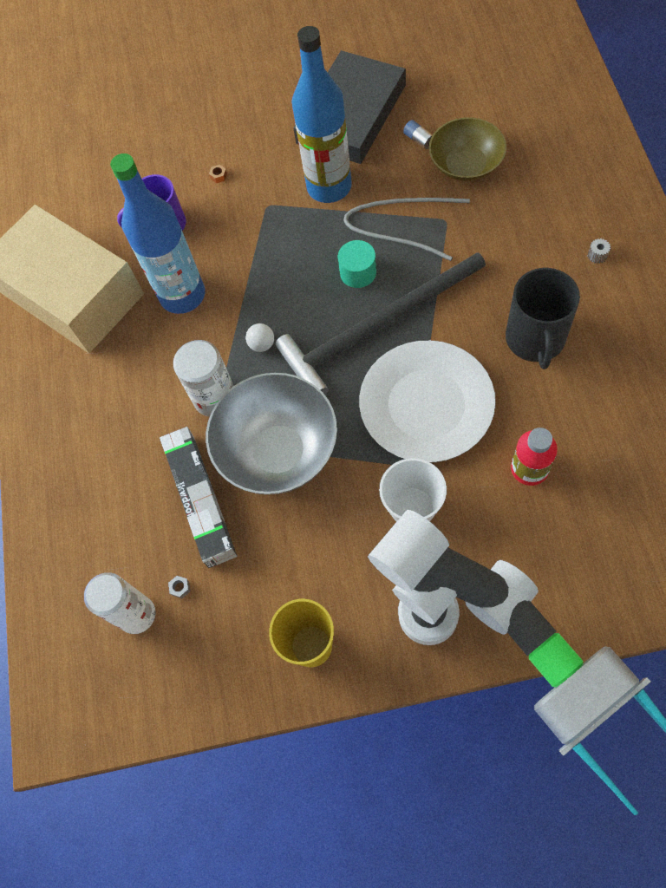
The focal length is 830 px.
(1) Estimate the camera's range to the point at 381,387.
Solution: About 1.23 metres
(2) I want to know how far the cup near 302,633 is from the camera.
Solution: About 1.11 metres
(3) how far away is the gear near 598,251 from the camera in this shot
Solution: About 1.27 metres
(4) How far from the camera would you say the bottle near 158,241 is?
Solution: About 1.16 metres
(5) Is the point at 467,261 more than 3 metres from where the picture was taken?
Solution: No
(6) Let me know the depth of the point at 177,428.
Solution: About 1.24 metres
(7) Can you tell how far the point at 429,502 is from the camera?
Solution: About 1.16 metres
